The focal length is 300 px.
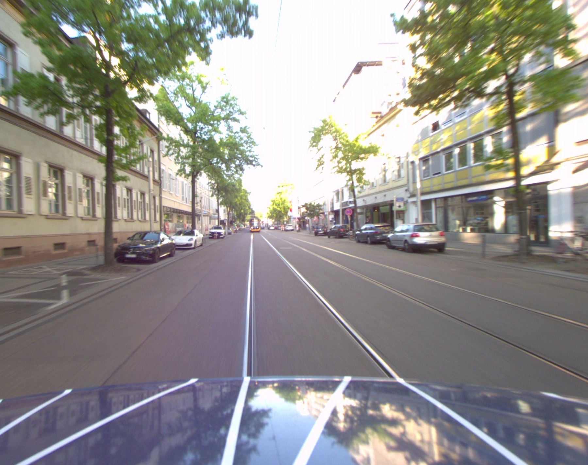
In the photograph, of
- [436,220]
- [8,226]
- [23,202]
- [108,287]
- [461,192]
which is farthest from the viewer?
[436,220]

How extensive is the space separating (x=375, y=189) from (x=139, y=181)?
80.0 ft

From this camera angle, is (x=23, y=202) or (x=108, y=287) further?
(x=23, y=202)

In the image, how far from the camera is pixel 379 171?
33.1 metres

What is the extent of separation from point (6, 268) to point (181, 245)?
10.7 meters

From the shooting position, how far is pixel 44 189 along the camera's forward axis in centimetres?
1181

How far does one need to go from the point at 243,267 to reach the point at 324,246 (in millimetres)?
10409

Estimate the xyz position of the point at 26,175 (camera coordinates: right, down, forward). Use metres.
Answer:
(-11.21, -2.35, 10.73)

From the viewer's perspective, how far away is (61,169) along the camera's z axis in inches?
515

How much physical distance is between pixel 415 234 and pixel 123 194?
1897 cm

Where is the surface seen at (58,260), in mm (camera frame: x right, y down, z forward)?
(-11291, 1369, 12582)

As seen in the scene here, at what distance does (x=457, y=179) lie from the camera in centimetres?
2140

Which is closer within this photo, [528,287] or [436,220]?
[528,287]

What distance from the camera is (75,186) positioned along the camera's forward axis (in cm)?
1420

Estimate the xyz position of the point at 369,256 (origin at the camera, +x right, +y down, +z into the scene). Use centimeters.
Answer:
(339, 113, 1502)

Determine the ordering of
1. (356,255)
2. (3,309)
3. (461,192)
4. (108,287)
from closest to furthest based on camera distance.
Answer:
(3,309) < (108,287) < (356,255) < (461,192)

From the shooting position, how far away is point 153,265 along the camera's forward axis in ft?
41.5

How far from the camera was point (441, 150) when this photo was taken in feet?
74.6

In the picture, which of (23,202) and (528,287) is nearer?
(528,287)

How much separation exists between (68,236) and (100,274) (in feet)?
21.1

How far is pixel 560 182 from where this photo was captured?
15075 millimetres

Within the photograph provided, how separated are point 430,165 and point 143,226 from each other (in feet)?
77.0

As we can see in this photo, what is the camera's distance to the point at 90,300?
6732mm
